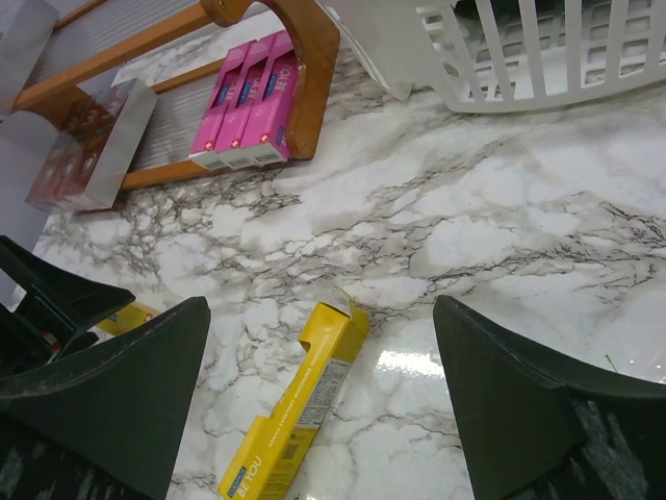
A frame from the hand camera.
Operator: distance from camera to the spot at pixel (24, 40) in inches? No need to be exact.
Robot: 20 inches
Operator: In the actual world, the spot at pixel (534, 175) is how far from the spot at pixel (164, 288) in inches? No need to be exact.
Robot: 16 inches
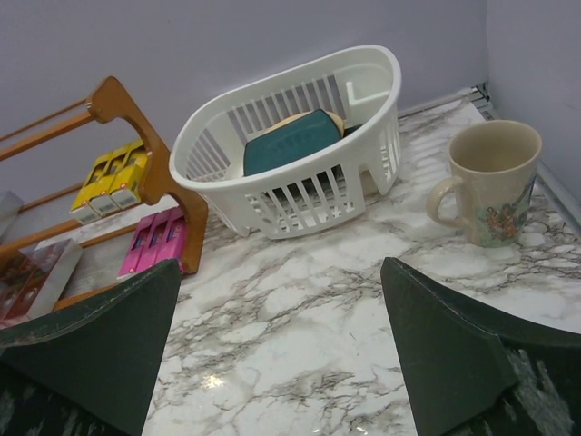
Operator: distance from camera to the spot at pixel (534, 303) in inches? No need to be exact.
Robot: 16 inches
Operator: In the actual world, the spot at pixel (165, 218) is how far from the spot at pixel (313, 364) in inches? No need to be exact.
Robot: 16 inches
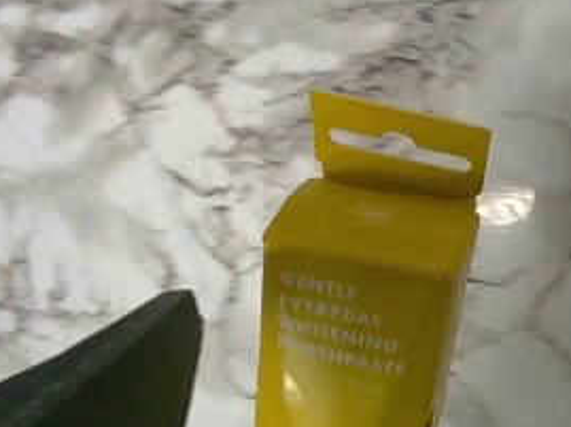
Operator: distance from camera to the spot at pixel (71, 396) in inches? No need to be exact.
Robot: 4 inches
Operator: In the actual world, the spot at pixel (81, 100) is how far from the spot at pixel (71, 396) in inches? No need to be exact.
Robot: 10 inches
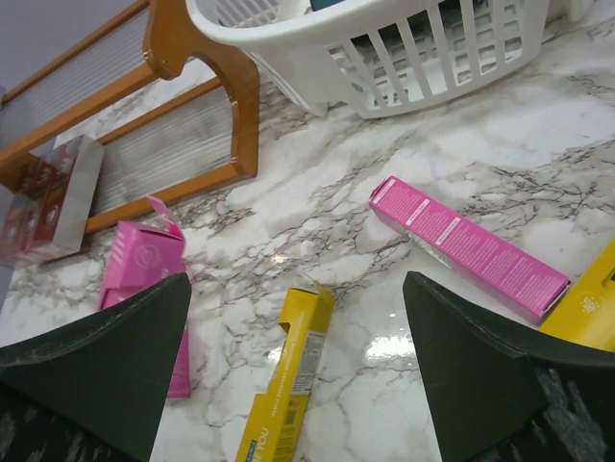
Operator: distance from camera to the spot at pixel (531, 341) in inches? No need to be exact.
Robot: 3 inches
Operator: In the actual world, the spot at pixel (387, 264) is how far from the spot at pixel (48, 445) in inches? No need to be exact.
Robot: 12 inches
